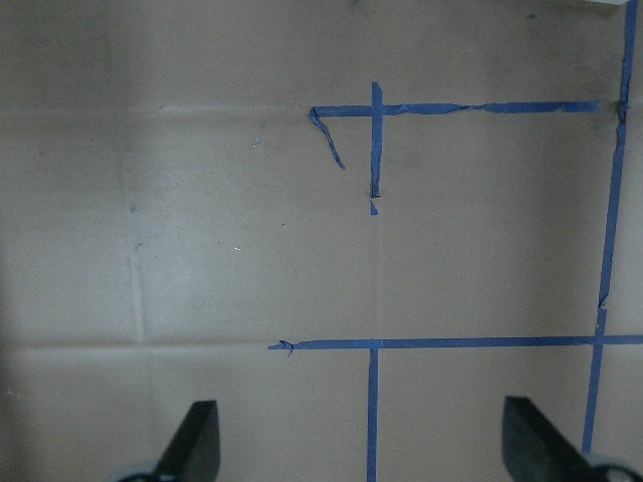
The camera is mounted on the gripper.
Compare the spot at pixel (445, 403) with the spot at pixel (120, 40): which one is closer to the camera?

The spot at pixel (120, 40).

How far from the camera would you say the spot at pixel (573, 181) is (centimeters)?

Approximately 46.5 cm.

Please give distance of the spot at pixel (326, 64) from the spot at pixel (611, 199). (Unit: centimeters)

Approximately 31.4 cm.

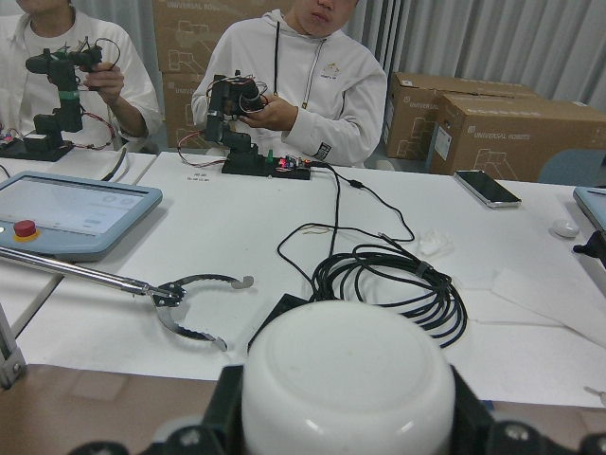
Compare the spot at pixel (79, 357) with the spot at pixel (187, 39): which one is closer to the camera?

The spot at pixel (79, 357).

How far from the camera would you say the spot at pixel (415, 59) is (centimeters)?

Approximately 305.4 cm.

Please give distance of the spot at pixel (415, 59) from the spot at pixel (187, 39). (Unit: centimeters)

Approximately 153.5 cm.

